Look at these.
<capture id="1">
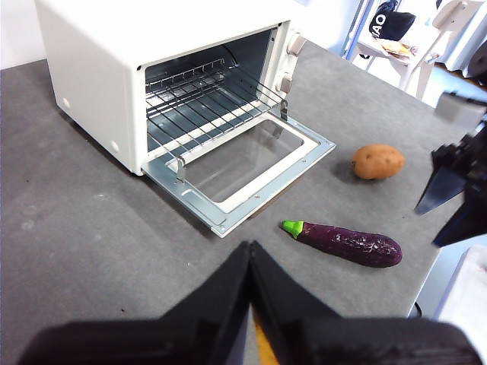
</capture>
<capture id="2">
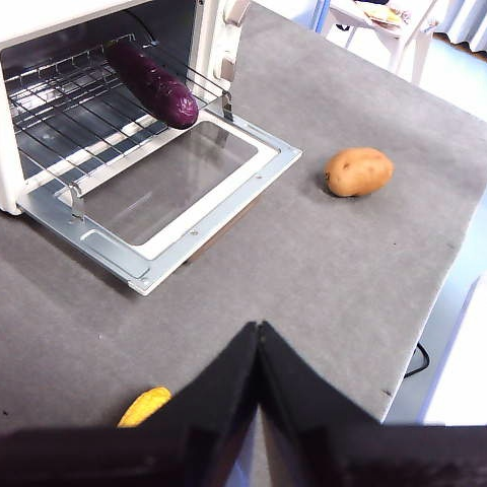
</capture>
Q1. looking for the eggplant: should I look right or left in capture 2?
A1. Left

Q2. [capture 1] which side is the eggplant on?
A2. Right

